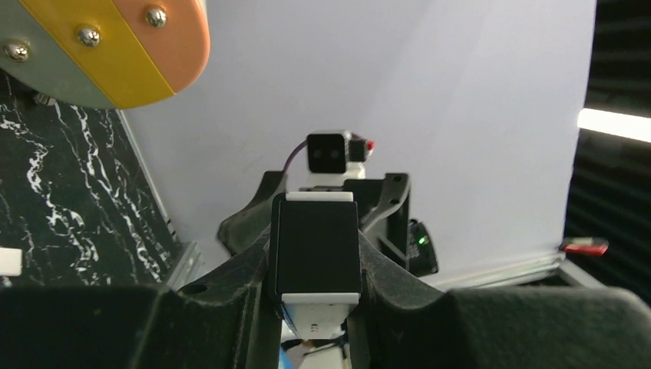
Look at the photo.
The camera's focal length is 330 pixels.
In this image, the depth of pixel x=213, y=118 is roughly 69.8 cm.
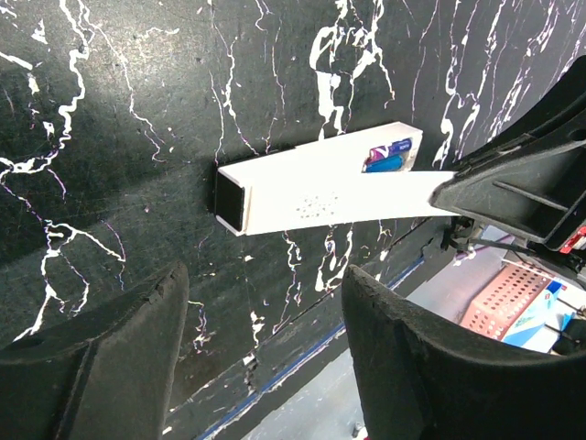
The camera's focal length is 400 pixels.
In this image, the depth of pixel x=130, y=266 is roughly 18.1 cm.
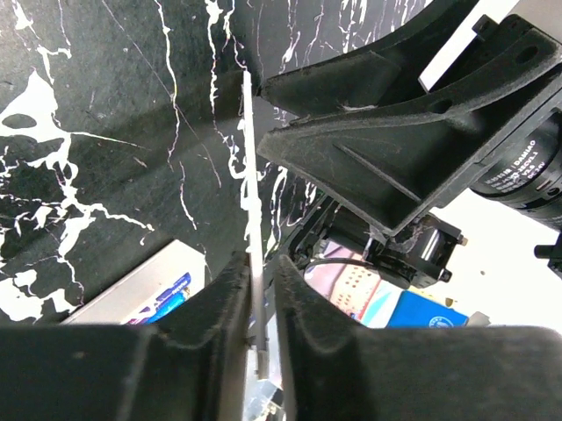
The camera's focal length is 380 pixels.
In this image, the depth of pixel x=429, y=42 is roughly 20.7 cm.
